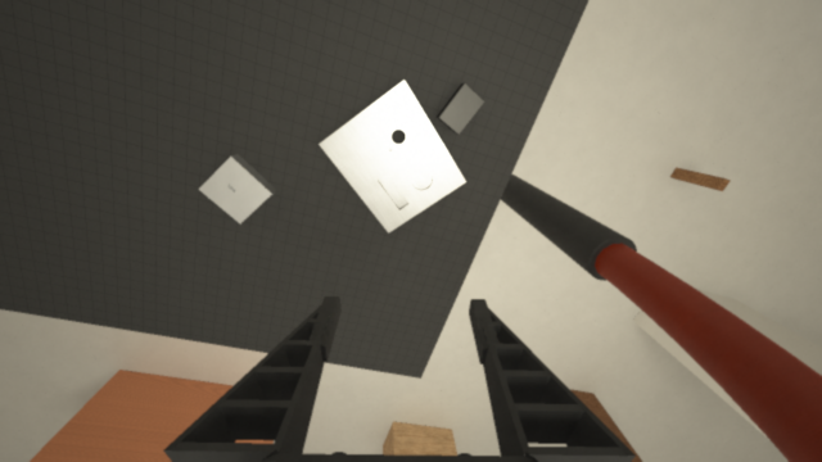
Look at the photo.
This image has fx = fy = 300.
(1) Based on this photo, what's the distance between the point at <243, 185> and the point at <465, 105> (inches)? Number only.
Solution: 13.1
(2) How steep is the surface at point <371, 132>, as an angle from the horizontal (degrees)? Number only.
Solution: 0
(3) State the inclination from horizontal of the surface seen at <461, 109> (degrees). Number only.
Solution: 0
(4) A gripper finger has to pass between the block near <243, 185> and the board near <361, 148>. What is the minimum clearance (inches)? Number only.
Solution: 3.9
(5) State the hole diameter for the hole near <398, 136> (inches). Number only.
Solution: 0.8
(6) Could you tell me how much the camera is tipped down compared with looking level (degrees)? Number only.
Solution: 66
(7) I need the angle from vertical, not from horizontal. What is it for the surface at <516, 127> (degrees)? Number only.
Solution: 90
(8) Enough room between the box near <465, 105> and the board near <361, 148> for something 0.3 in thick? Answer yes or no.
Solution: yes
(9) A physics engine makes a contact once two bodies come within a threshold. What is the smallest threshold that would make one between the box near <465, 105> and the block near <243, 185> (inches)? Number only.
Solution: 10.4
